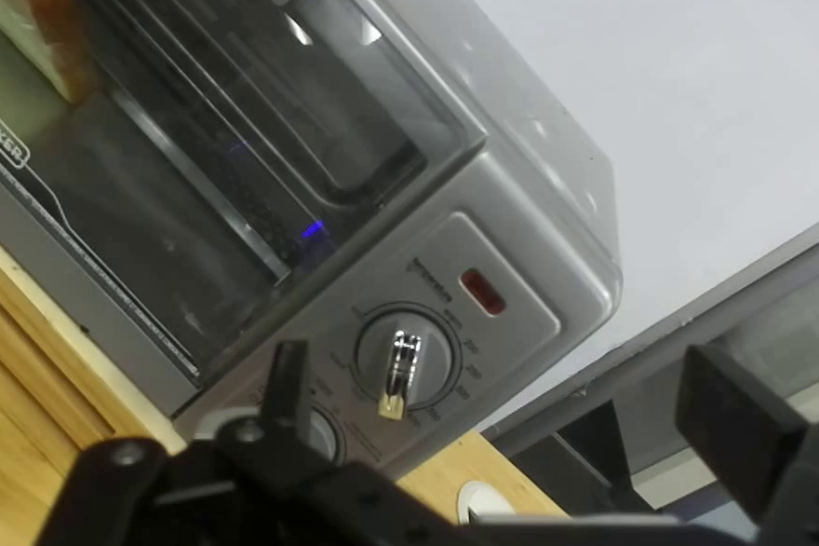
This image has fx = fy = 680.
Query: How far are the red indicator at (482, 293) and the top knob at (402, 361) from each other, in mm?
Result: Approx. 39 millimetres
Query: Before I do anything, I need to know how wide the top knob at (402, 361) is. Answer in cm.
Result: Approx. 3.8 centimetres
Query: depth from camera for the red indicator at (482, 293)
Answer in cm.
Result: Approx. 25.1 centimetres
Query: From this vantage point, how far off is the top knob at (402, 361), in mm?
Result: Approx. 246 millimetres
